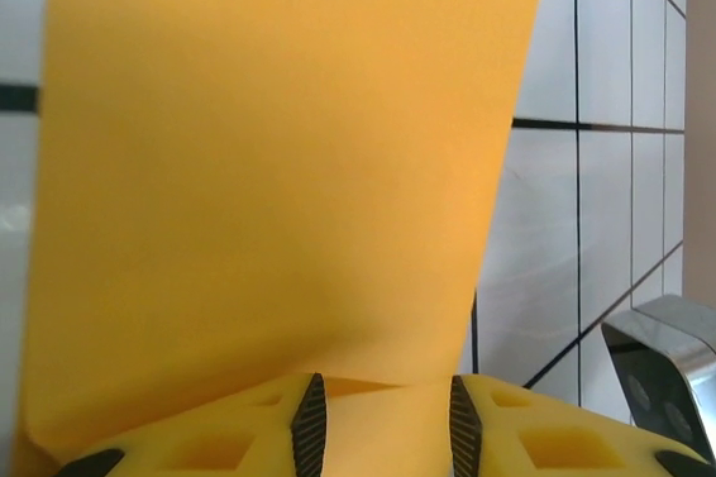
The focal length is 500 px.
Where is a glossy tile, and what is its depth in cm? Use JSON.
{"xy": [526, 287], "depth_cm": 18.9}
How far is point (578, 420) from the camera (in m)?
0.071
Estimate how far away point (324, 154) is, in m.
0.103
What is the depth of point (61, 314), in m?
0.069
